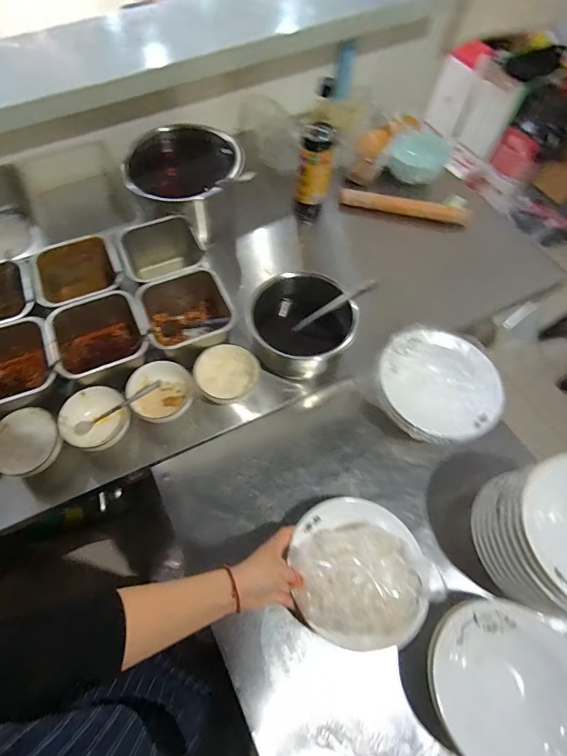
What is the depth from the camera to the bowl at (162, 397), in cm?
70.8
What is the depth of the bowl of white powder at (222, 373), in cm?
71.8
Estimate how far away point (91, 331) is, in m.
0.68
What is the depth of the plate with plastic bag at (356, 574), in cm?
53.5
